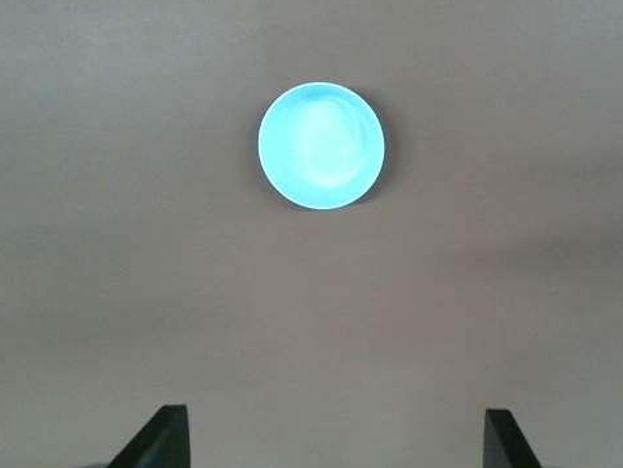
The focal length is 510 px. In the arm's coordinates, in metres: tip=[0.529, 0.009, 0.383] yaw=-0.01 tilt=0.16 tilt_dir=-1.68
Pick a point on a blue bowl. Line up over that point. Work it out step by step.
Blue bowl: pixel (321, 144)
Spot straight below the gripper: (366, 191)
Gap right in the picture ≈ -0.044 m
Gap up in the picture ≈ 0.050 m
Picture right, in the arm's axes = (cos(yaw), sin(yaw)) = (cos(-0.01), sin(-0.01)) = (1.000, -0.010)
Picture up, in the arm's axes = (-sin(yaw), cos(yaw)) = (0.010, 1.000)
Move = gap right * picture right + gap up * picture up = -0.044 * (1.000, -0.010) + 0.050 * (0.010, 1.000) = (-0.043, 0.050) m
Goal = tip + move = (0.529, 0.009) + (-0.043, 0.050) = (0.486, 0.059) m
Distance to move = sqrt((-0.043)^2 + 0.050^2) = 0.066 m
Lined up before moving (within 0.02 m)? 0.066 >= 0.02, so no
